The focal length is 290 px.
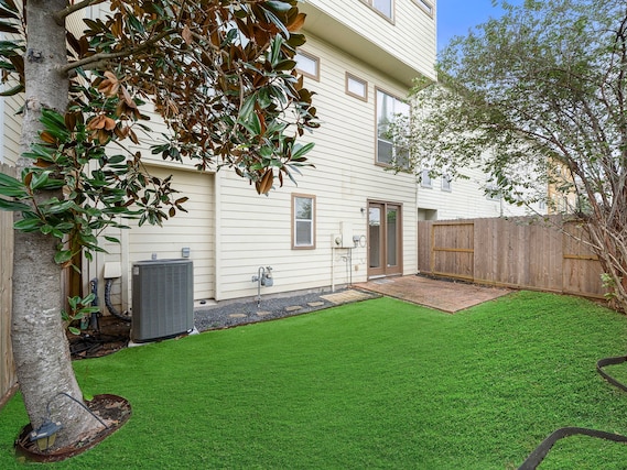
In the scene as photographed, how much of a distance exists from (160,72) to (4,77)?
121cm

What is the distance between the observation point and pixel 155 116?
16.1ft

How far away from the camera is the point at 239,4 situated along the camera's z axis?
151 centimetres

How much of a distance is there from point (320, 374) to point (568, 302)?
16.3 ft

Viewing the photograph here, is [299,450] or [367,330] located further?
[367,330]

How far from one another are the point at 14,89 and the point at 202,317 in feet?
11.8

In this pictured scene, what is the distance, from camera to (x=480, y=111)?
5.07 m

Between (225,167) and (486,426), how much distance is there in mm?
5119

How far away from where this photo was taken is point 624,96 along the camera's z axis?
3.79 meters

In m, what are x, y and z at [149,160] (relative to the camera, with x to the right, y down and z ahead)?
(-2.61, -1.19, 4.70)

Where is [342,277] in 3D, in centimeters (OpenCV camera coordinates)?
(69, 104, 714)

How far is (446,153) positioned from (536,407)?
572 centimetres

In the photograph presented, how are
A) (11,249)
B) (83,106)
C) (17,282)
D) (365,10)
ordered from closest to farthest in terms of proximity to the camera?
(17,282) < (83,106) < (11,249) < (365,10)

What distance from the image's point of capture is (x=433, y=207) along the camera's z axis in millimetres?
10445

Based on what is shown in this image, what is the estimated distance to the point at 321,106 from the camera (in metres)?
6.68

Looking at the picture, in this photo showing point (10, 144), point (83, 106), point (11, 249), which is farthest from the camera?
point (10, 144)

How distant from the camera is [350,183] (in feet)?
24.0

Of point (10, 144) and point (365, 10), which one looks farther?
point (365, 10)

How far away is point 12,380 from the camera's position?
8.47 feet

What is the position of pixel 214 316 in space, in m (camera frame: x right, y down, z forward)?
(-1.62, 1.34, 4.84)

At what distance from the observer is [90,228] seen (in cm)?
168

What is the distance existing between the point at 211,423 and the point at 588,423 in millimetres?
2727

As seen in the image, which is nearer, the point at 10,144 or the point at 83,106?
the point at 83,106
